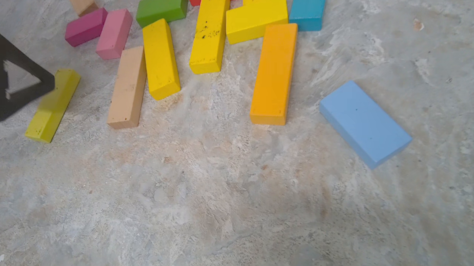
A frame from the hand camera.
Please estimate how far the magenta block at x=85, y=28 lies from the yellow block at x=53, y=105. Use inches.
4.4 inches
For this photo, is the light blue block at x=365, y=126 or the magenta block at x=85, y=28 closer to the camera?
the light blue block
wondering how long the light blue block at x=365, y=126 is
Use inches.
2.4 inches
